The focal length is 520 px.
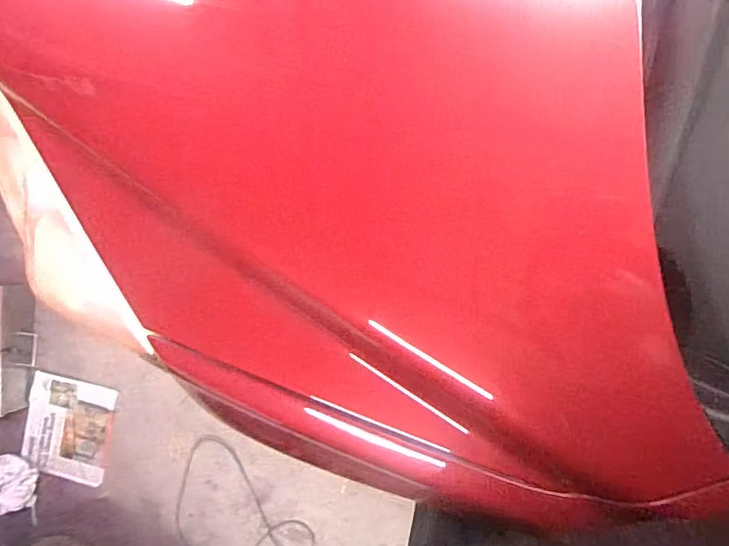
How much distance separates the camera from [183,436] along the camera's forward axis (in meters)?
1.492

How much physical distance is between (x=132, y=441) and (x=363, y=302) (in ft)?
3.788

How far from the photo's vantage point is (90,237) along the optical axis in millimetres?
533

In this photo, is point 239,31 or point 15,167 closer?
point 15,167

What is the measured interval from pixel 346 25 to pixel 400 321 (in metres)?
1.716

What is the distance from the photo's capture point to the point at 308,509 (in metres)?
1.435

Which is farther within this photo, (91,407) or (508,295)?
(91,407)

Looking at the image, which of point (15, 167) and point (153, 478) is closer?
point (15, 167)

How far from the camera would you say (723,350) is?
328 mm

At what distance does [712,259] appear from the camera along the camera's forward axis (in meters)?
0.328

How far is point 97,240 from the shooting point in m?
0.525

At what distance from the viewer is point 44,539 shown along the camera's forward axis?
1480 millimetres

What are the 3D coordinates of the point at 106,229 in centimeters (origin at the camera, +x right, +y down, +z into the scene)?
(-24.8, -4.2, 51.3)

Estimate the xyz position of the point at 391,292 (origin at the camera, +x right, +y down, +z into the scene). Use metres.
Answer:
(0.038, 0.026, 0.703)

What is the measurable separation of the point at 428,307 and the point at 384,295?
67 mm

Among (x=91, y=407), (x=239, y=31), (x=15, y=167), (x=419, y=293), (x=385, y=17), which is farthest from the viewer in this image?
(x=385, y=17)

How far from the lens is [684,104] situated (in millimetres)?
318

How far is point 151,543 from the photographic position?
1.507 m

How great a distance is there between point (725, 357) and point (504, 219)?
444 millimetres

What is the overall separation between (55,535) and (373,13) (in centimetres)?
211.6

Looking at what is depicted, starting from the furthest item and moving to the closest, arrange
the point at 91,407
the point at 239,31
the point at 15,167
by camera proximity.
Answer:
1. the point at 91,407
2. the point at 239,31
3. the point at 15,167

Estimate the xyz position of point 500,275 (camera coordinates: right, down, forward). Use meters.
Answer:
(0.197, 0.004, 0.742)

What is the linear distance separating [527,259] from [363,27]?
1.716m
